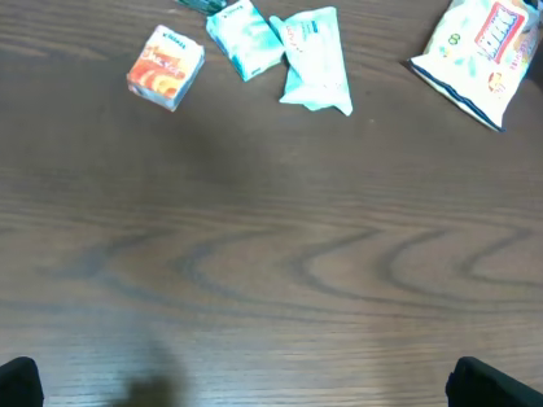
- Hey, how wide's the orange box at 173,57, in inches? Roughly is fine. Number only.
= 2
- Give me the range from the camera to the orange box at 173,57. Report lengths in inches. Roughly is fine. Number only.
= 17
